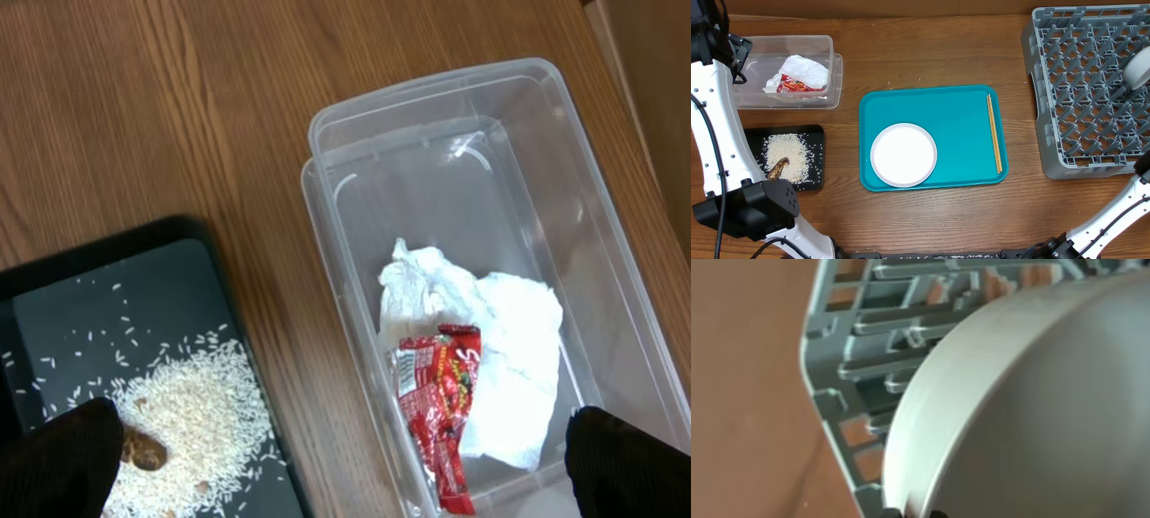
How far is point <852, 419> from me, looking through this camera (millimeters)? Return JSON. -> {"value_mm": 415}
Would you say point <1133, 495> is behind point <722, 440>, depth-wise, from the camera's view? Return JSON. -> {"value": false}
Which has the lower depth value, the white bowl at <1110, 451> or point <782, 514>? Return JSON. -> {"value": "white bowl at <1110, 451>"}
